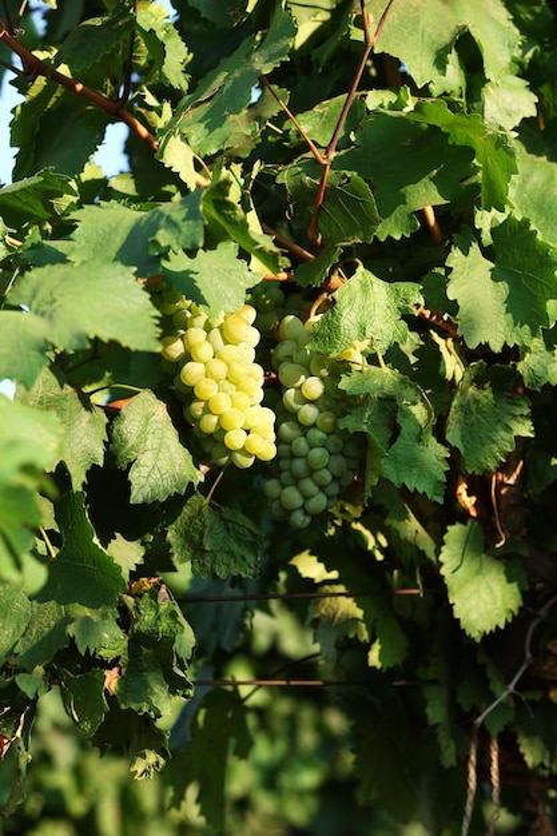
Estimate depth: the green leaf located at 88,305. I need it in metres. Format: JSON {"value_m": 1.16}
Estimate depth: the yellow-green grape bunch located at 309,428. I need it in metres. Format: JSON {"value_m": 1.41}
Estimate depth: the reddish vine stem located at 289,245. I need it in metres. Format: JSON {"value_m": 1.41}
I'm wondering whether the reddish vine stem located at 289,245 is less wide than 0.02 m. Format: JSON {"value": true}
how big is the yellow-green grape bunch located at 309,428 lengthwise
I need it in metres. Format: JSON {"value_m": 0.17}
